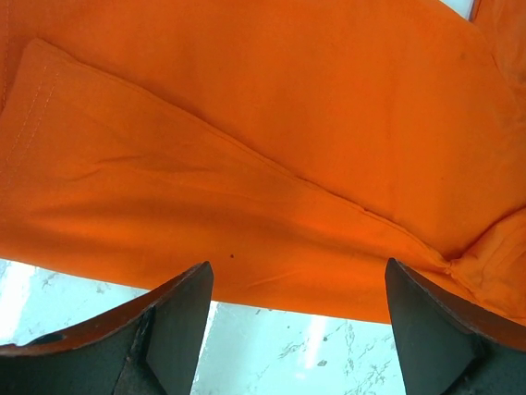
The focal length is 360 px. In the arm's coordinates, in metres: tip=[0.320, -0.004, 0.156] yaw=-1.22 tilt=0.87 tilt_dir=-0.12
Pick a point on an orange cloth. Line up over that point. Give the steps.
Orange cloth: pixel (294, 143)
Where the gripper would land: (211, 227)
Gap right in the picture: about 0.070 m
Gap up in the picture: about 0.064 m
Picture right, in the arm's axes = (cos(yaw), sin(yaw)) = (cos(-1.22), sin(-1.22)) = (0.344, -0.939)
Picture up, in the arm's axes = (-sin(yaw), cos(yaw)) = (0.939, 0.344)
Move = gap right * picture right + gap up * picture up = 0.070 * (0.344, -0.939) + 0.064 * (0.939, 0.344) = (0.084, -0.044) m
New position = tip + move = (0.320, -0.004) + (0.084, -0.044) = (0.404, -0.048) m
Length of the move = sqrt(0.084^2 + (-0.044)^2) = 0.095 m
Lined up before moving (within 0.02 m)? 0.095 >= 0.02, so no
